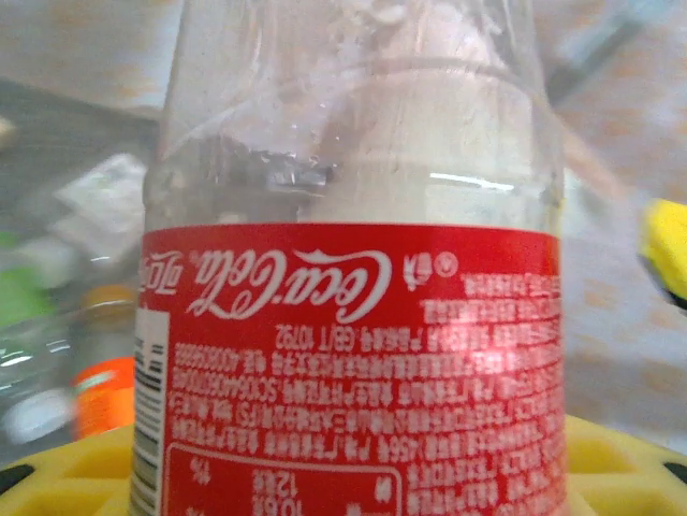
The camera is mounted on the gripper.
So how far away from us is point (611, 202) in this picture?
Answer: 672 mm, roughly.
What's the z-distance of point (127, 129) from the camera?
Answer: Close to 512 mm.
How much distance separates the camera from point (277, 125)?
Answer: Depth: 61 mm.
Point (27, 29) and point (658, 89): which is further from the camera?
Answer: Point (658, 89) is the farther one.
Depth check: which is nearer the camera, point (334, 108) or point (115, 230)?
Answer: It looks like point (334, 108) is nearer.
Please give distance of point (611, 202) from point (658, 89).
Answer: Around 177 mm, point to point.
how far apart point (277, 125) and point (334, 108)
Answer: Approximately 9 mm.
